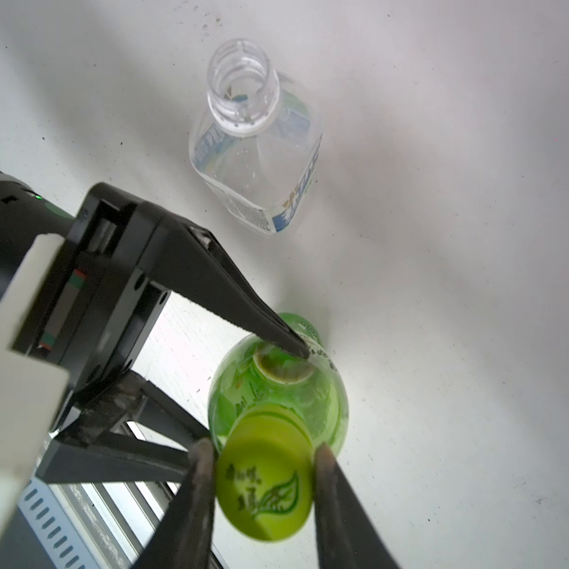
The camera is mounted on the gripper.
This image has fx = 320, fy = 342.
[INFO] the yellow-green cap depth: 8.6 centimeters
